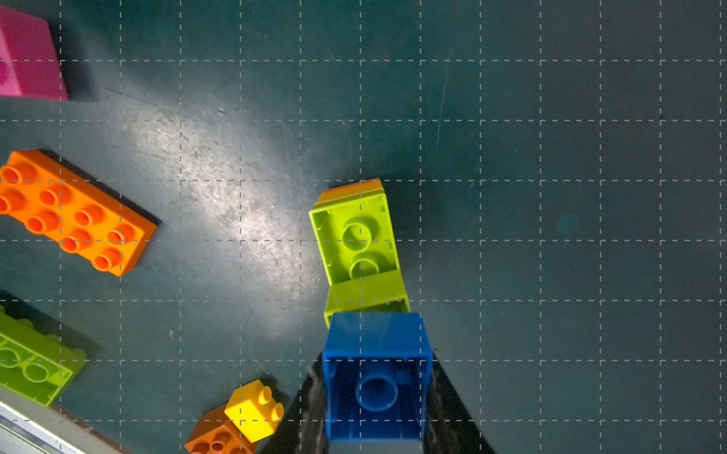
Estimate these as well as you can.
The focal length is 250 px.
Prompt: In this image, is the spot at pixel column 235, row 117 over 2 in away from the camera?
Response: yes

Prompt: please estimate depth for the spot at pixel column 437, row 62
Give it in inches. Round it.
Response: 5 in

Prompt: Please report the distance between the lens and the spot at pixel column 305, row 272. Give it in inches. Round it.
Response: 6 in

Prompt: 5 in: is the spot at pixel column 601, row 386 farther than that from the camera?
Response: yes

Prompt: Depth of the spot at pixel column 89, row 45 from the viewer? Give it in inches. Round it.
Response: 5 in

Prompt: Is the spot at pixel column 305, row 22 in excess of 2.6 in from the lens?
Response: yes

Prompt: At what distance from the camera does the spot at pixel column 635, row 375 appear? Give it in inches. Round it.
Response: 8 in

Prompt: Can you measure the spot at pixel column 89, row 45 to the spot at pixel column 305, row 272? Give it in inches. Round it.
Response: 6 in

